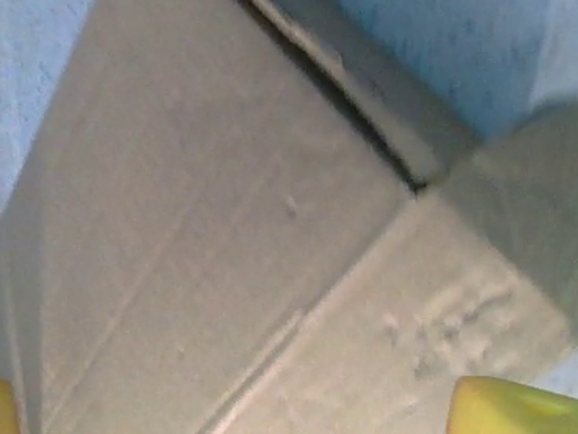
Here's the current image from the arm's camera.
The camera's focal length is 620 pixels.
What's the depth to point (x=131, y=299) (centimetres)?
24.4 centimetres, roughly.
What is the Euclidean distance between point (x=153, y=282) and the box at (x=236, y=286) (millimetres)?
Looks like 45 millimetres.
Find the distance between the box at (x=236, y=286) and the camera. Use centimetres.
That's 20.5 centimetres.
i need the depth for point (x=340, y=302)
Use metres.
I'd say 0.179 metres.
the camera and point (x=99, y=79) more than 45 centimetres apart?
No.
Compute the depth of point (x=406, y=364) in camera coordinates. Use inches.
6.9 inches, roughly.
